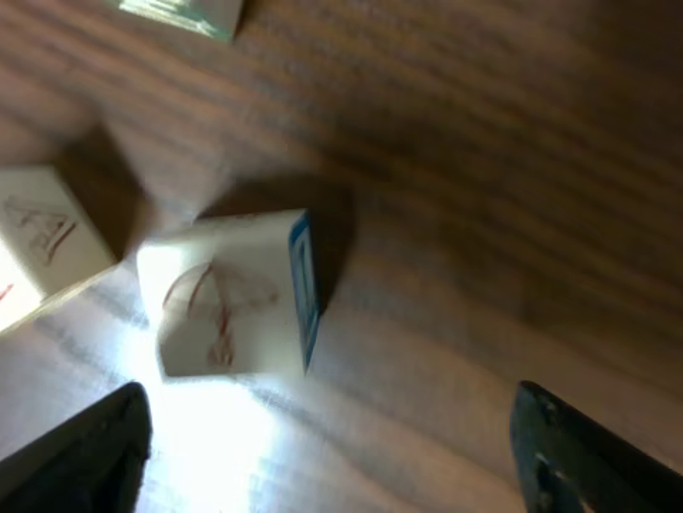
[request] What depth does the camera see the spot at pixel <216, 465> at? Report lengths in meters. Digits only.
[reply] 0.131
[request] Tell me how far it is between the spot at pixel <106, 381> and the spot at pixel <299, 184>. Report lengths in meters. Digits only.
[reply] 0.078
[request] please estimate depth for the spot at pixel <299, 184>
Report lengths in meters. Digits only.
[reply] 0.113
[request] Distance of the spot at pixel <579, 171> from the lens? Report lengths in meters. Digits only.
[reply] 0.109
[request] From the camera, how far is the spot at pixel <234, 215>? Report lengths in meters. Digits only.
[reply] 0.115
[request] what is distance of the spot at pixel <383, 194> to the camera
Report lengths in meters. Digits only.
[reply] 0.112
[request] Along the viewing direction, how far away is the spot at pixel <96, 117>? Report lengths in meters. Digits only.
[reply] 0.111
